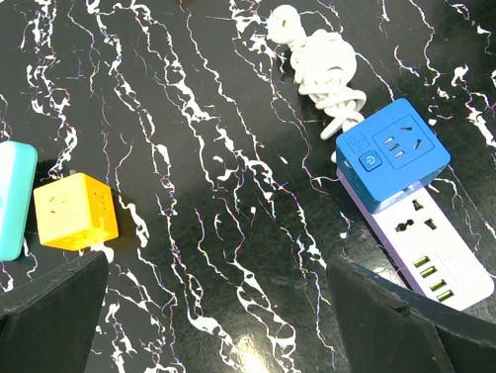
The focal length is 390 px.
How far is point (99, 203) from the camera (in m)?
0.398
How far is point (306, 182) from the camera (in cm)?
38.1
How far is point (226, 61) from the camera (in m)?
0.432
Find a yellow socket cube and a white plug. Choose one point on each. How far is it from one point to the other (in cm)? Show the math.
Yellow socket cube: pixel (75, 204), depth ~ 37.5 cm
White plug: pixel (437, 263), depth ~ 30.9 cm
Offset in the image plane ~ 32.1 cm
Depth offset = 37.5 - 30.9 = 6.6 cm
Total distance = sqrt(offset in the image plane**2 + depth offset**2) = sqrt(32.1**2 + 6.6**2) = 32.8 cm
